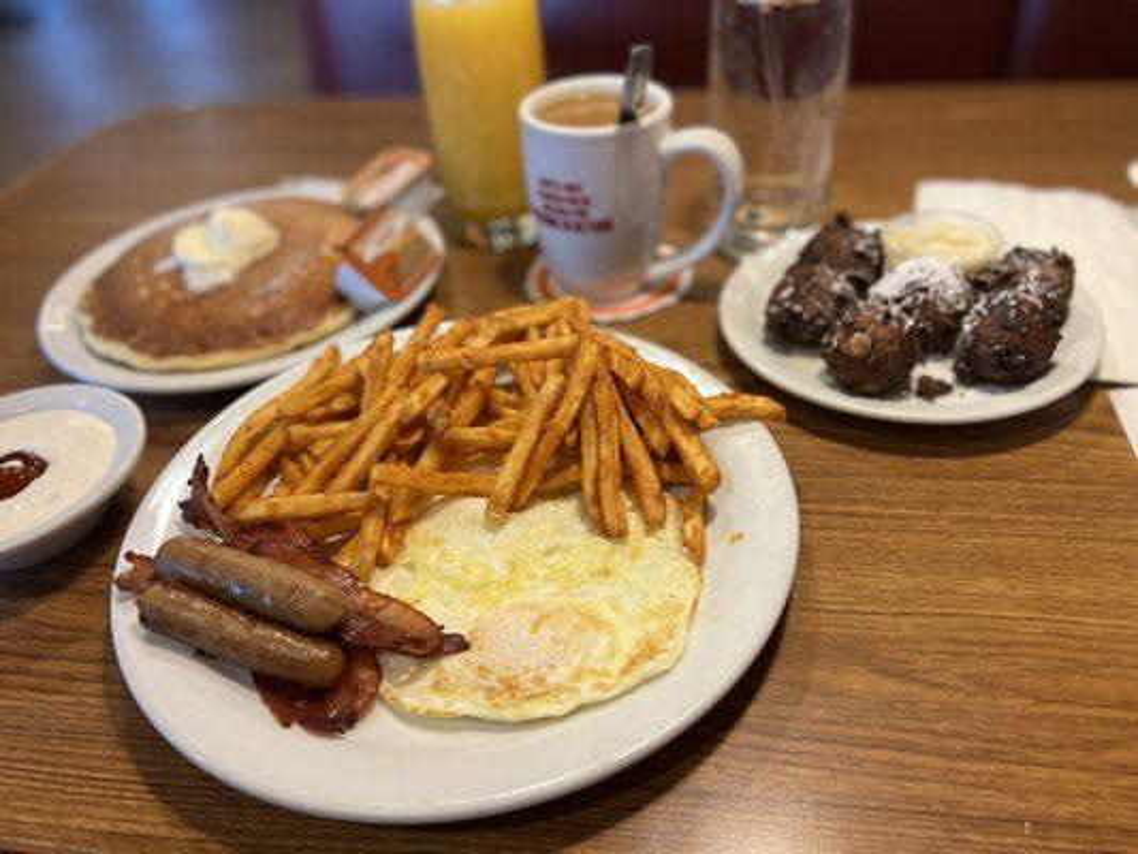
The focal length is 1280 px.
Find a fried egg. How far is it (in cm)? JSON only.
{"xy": [539, 611], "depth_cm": 48.1}
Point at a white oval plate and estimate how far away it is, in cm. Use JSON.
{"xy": [470, 748], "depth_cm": 44.6}
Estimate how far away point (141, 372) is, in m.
0.653
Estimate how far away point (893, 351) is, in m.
0.572
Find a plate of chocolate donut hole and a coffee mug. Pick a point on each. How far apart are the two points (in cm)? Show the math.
Plate of chocolate donut hole: at (912, 319), depth: about 59.3 cm
Coffee mug: at (613, 188), depth: about 65.0 cm
Gap across the image: about 15.4 cm
Depth gap = 65.0 - 59.3 = 5.7 cm
Distance = sqrt(gap across the image^2 + depth gap^2) = sqrt(15.4^2 + 5.7^2) = 16.4 cm
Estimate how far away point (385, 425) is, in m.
0.533
